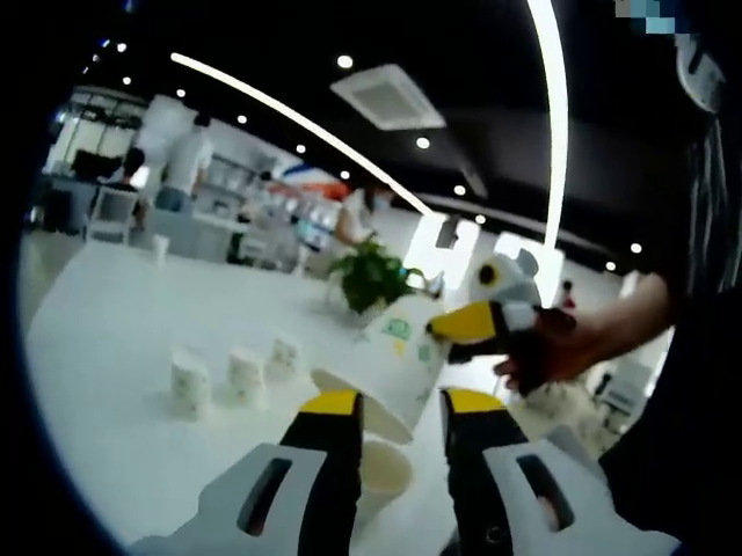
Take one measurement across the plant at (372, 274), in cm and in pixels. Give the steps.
True size ≈ 23.4 cm
Endpoints: (343, 291), (400, 259)
Size in pixels = √((400 − 343)² + (291 − 259)²) = 65 px
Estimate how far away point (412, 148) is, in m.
3.603
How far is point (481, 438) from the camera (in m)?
0.069
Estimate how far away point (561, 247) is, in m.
4.448
